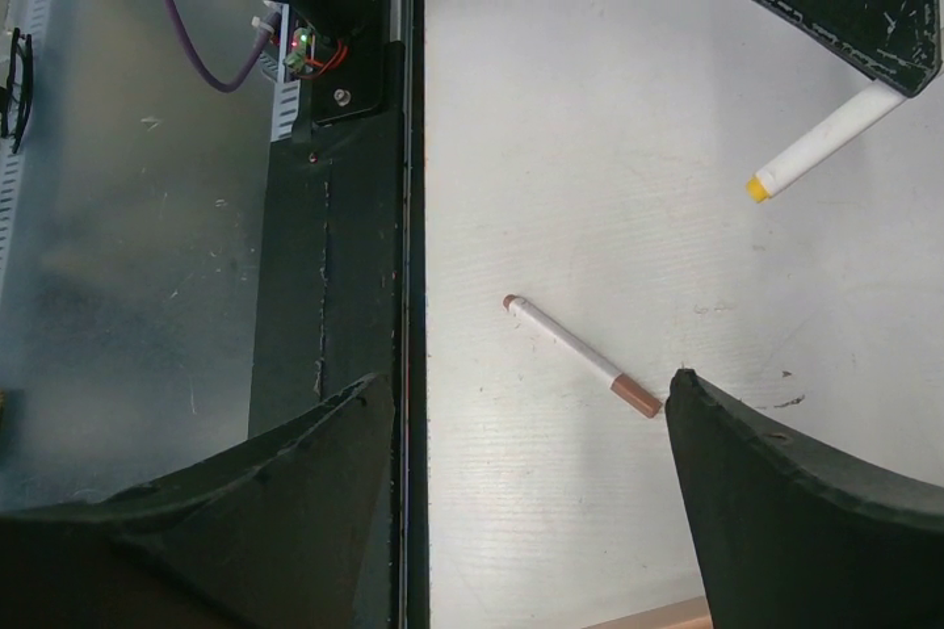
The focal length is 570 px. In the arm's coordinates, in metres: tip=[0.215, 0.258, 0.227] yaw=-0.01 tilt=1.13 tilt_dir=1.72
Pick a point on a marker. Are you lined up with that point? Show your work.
Marker: at (624, 386)
Spot straight below the gripper: (640, 420)
Offset right in the image: about -0.009 m
Offset up in the image: about 0.021 m
Image right, in the arm's axes = (cos(yaw), sin(yaw)) = (cos(-0.01), sin(-0.01)) = (1.000, -0.010)
Image up, in the arm's axes = (-sin(yaw), cos(yaw)) = (0.010, 1.000)
Move = offset right * image right + offset up * image up = -0.009 * (1.000, -0.010) + 0.021 * (0.010, 1.000) = (-0.009, 0.021) m
Target = tip + move = (0.215, 0.258) + (-0.009, 0.021) = (0.206, 0.279) m
Distance to move = sqrt((-0.009)^2 + 0.021^2) = 0.023 m
Lined up (within 0.02 m)? 0.023 >= 0.02, so no
